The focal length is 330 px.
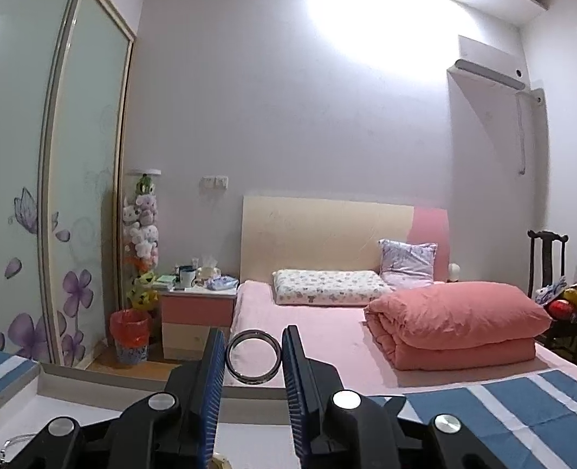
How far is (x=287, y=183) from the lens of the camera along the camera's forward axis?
7.148 ft

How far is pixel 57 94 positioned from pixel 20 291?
926 millimetres

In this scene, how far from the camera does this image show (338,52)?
2169mm

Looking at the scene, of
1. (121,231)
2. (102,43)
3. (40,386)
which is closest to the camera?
(40,386)

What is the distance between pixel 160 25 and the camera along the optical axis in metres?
2.04

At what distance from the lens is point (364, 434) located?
63mm

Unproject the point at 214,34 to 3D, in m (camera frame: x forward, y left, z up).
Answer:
(2.086, 0.495, 1.462)

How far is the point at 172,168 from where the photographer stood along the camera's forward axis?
6.916 ft

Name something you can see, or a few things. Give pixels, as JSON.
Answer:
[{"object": "thin silver chain", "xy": [13, 443]}, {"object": "silver ring-shaped bangle", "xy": [254, 355]}]

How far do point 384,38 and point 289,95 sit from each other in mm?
943

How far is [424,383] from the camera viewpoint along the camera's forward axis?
3.115 ft

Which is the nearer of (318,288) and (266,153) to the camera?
(318,288)

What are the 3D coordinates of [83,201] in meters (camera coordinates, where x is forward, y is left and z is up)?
(1.597, 1.126, 0.195)

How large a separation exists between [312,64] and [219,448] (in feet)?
7.79

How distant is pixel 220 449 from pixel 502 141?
2.96 metres

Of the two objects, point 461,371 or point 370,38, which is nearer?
point 461,371

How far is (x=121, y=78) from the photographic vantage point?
194.6 centimetres

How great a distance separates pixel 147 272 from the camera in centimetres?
194.6
